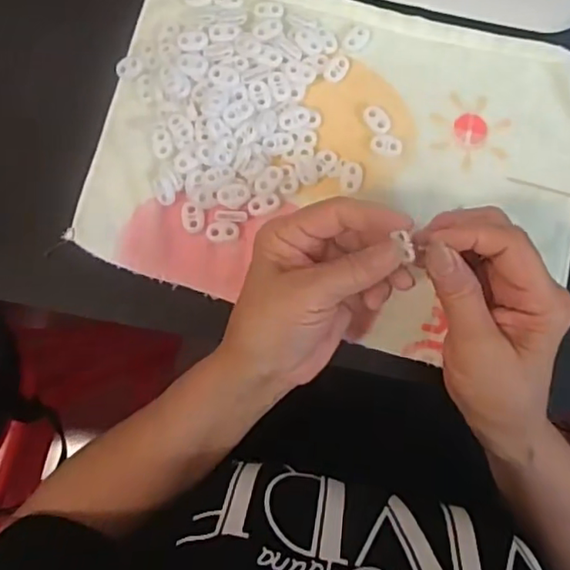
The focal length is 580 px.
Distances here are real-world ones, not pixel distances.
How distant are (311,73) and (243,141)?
7.0 centimetres

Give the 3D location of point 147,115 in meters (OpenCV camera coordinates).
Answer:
(-0.098, -0.122, 0.404)

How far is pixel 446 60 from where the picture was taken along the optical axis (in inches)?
16.03

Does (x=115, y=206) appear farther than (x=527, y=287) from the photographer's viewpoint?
Yes

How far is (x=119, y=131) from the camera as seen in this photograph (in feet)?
1.329

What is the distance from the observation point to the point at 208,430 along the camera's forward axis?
355 millimetres

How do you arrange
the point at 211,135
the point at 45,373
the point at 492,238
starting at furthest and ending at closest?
the point at 45,373, the point at 211,135, the point at 492,238

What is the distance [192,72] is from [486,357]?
26.6cm

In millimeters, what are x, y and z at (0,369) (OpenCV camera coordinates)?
(-317, 90, 666)

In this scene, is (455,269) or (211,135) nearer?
(455,269)

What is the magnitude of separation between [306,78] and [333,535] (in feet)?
0.944

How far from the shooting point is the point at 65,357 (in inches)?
33.05

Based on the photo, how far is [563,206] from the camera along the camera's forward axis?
39.4 cm

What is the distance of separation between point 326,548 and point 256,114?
268 mm

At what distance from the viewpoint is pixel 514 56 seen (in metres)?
0.405

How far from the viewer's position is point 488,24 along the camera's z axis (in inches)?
16.16

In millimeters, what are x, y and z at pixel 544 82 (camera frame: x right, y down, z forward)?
(187, -146, 403)

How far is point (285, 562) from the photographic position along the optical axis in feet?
0.995

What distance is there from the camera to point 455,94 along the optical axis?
407 millimetres

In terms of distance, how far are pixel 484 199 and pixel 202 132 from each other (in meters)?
0.202

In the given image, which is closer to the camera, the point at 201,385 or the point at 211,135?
the point at 201,385

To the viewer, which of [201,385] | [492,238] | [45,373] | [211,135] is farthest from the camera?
[45,373]

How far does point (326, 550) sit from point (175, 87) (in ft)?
0.978
